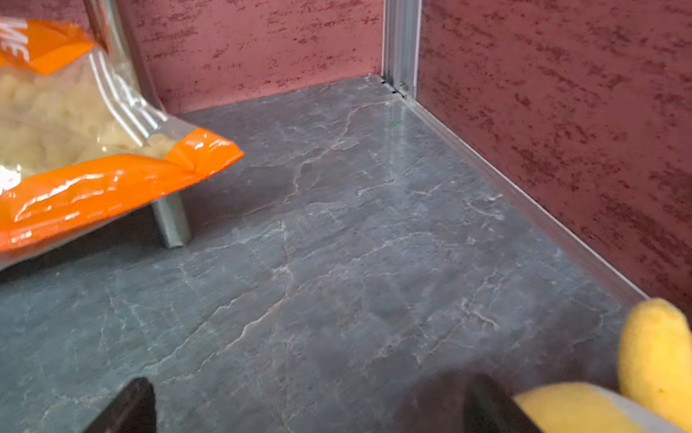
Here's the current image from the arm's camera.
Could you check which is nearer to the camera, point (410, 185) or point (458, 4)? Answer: Point (410, 185)
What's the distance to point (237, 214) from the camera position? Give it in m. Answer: 0.318m
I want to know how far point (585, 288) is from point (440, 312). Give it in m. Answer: 0.087m
